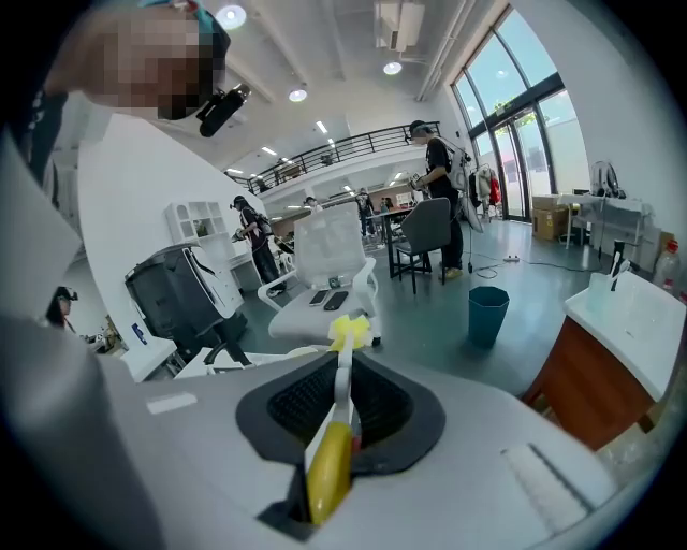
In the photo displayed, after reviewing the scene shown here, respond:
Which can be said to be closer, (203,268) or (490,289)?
(490,289)

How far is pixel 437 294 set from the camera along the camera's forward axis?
131.1 centimetres

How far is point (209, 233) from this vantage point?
2.335m

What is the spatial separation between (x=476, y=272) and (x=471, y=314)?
105.0cm

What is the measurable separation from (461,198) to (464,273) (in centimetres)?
77.6

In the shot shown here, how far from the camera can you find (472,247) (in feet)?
7.028

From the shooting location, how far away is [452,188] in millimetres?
1200

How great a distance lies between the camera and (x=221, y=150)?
174.12 inches

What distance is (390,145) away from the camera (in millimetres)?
4534

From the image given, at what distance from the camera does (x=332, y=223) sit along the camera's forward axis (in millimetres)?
890

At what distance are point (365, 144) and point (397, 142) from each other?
3.508 ft

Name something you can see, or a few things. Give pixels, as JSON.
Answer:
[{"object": "brush", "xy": [340, 424]}]

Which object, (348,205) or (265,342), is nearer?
(348,205)

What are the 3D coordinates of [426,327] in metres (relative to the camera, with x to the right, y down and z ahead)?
(0.546, 0.368, 1.001)

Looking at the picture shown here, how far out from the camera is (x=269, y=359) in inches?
17.06

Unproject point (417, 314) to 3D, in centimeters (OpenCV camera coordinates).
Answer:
(54.2, 31.7, 115.8)

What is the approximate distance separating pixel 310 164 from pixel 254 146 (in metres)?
2.333

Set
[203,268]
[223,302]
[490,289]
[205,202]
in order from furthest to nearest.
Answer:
[205,202]
[223,302]
[203,268]
[490,289]
